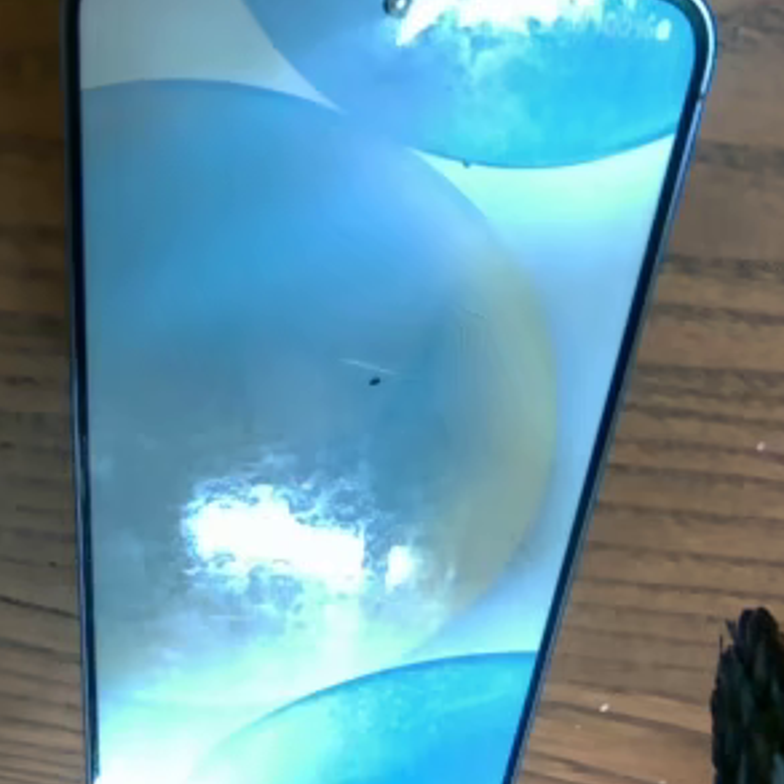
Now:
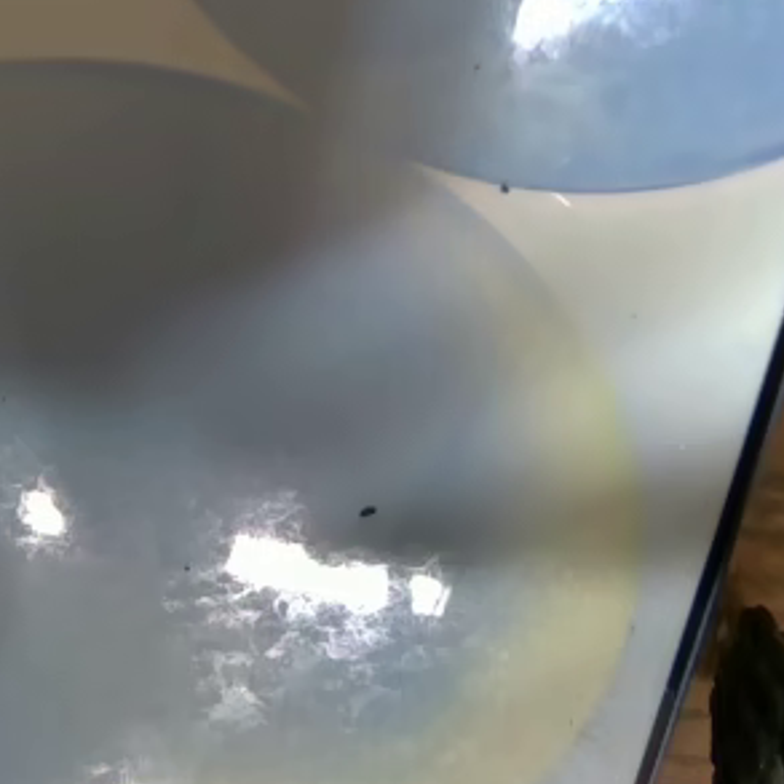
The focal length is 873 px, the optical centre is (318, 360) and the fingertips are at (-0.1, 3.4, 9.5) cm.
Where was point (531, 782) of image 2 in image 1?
[484, 584]
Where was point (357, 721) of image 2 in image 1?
[363, 537]
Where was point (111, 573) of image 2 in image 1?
[195, 428]
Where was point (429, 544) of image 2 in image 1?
[415, 406]
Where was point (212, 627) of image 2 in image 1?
[265, 466]
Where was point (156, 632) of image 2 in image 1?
[225, 471]
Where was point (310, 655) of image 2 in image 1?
[332, 487]
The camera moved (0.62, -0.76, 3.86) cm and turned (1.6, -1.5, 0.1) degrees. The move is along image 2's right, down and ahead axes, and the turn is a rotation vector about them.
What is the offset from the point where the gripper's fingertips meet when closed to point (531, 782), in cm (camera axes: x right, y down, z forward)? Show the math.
Match in image 1: (484, 584)
Lens distortion: small
Corrected for the turn = (484, 584) rotated by (-1.6, 1.5, -0.1) degrees = (510, 611)
Shift in y = 611 - 782 = -171 px
Pixels from centre = 611 - 360 = 251 px
Depth = (focal length * move down - pixels from centre * move ahead) / shift = (873 * (-0.76) - 251 * 3.86) / (-171) = (-663.48 - 968.86) / (-171) = -1632.34 / (-171) = 9.5 cm
Right of the camera = (x - centre x) * depth / focal length = (531 - 318) * 9.5 / 873 = 2.3 cm
Down from the camera = (y - centre y) * depth / focal length = (782 - 360) * 9.5 / 873 = 4.6 cm
Offset = (right, down, depth) - fingertips = (2.3, 4.6, 9.5) - (-0.1, 3.4, 9.5) = (2.4, 1.2, 0.0) cm
If I closed now, would that point be between the fingertips? maybe
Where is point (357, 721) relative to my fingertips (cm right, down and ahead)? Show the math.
Match in image 1: (363, 537)
Lens distortion: small
Corrected for the turn = (363, 537) rotated by (-1.6, 1.5, -0.1) degrees = (387, 563)
Shift in y = 563 - 721 = -158 px
Pixels from centre = 563 - 360 = 203 px
Depth = (focal length * move down - pixels from centre * move ahead) / shift = (873 * (-0.76) - 203 * 3.86) / (-158) = (-663.48 - 783.58) / (-158) = -1447.06 / (-158) = 9.2 cm
Right of the camera = (x - centre x) * depth / focal length = (357 - 318) * 9.2 / 873 = 0.4 cm
Down from the camera = (y - centre y) * depth / focal length = (721 - 360) * 9.2 / 873 = 3.8 cm
Offset = (right, down, depth) - fingertips = (0.4, 3.8, 9.2) - (-0.1, 3.4, 9.5) = (0.5, 0.4, -0.3) cm
If I closed now, would that point be between the fingertips? yes
